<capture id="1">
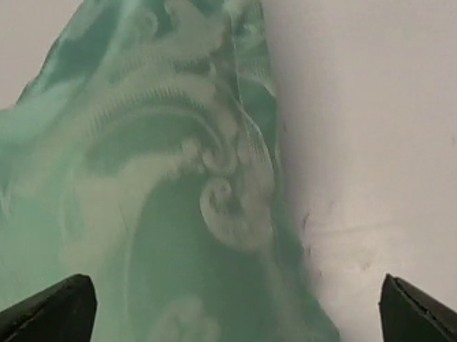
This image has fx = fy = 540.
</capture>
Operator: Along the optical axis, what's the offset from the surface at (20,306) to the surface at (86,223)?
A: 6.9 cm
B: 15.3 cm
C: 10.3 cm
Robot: B
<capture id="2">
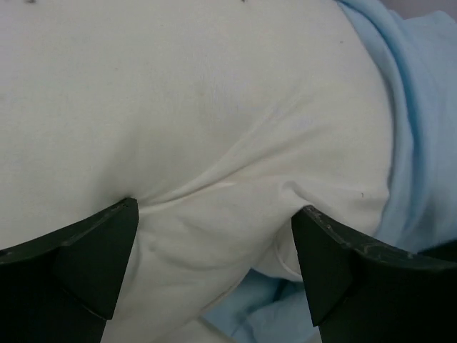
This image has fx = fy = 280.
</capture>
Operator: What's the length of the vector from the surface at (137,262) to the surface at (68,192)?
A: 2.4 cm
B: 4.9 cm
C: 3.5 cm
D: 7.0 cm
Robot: B
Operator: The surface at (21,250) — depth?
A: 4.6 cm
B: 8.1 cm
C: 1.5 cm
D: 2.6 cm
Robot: B
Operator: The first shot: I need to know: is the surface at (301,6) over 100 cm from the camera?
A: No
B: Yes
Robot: A
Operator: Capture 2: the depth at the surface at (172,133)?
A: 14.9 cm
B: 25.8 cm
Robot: A
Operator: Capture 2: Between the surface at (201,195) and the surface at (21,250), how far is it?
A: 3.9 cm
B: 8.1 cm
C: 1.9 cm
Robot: B
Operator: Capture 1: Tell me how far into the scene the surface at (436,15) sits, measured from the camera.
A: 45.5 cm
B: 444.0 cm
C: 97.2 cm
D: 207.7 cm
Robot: A
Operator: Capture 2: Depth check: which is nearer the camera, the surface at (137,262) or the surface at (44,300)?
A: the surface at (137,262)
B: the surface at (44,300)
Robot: B
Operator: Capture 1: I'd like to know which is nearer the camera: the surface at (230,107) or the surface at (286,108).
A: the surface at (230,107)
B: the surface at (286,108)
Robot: A
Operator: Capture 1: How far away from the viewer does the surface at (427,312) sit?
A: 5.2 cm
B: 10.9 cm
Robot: B
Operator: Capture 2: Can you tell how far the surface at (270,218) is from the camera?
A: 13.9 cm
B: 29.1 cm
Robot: A
